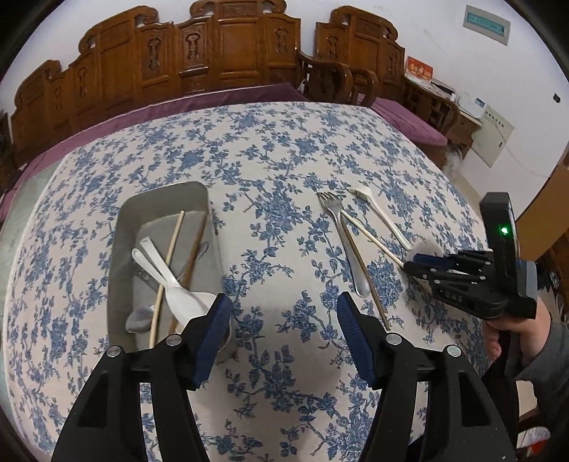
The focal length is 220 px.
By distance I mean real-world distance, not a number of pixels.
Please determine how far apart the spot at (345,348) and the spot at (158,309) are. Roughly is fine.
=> 21cm
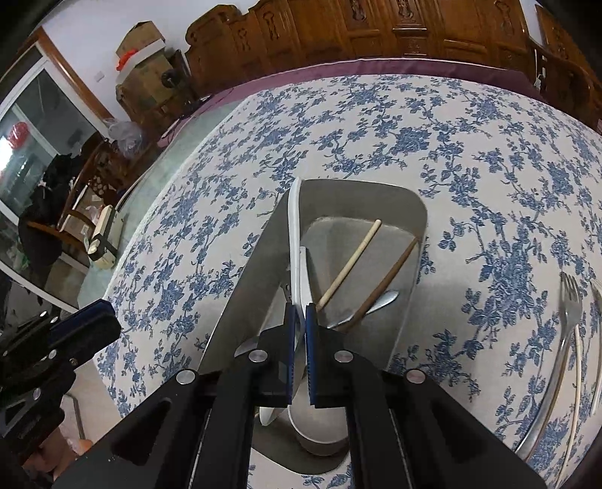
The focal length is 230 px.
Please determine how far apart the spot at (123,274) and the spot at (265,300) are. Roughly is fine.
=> 36cm
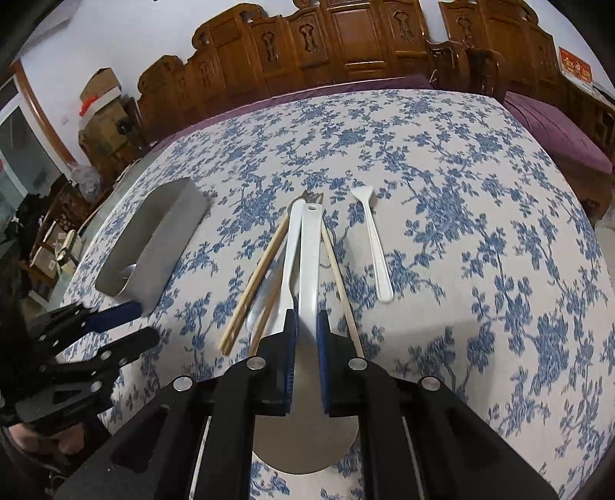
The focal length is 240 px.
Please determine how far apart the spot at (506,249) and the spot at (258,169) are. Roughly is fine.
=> 36cm
